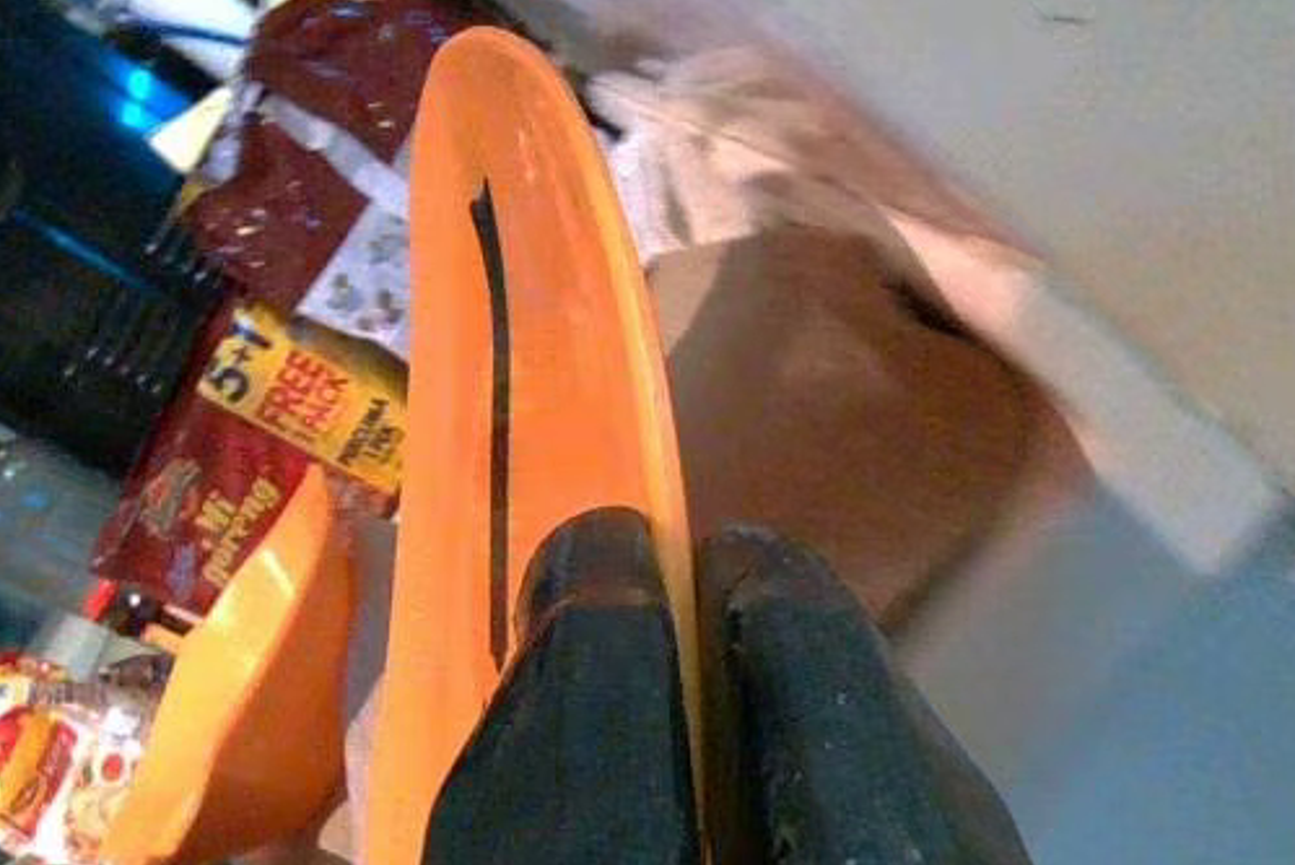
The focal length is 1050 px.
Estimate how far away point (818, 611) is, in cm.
7.4
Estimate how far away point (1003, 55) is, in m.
0.142
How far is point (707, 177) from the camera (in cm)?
32.4
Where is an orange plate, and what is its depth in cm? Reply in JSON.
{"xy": [242, 762], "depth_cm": 35.9}
